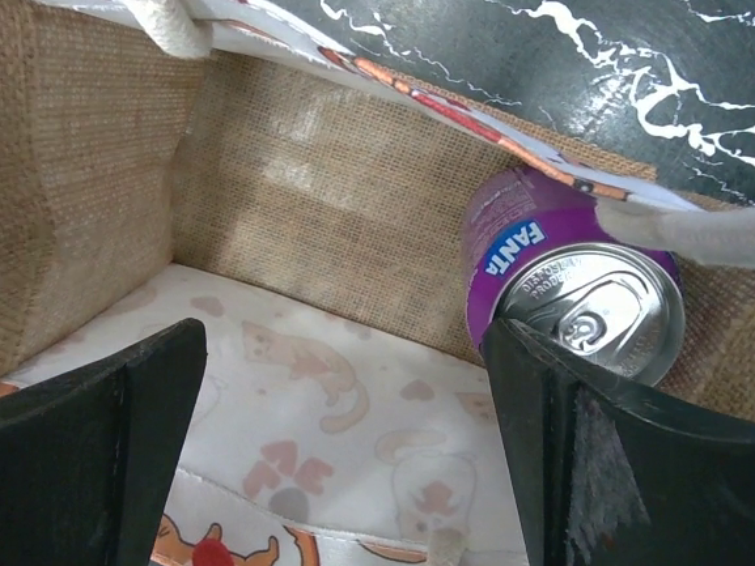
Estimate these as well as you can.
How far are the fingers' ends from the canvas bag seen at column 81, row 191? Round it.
About 0.09 m
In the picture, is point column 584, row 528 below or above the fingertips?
Below
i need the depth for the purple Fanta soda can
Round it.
About 0.14 m
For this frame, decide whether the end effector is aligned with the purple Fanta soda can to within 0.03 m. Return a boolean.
False
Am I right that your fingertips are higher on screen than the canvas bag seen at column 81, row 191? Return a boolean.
False
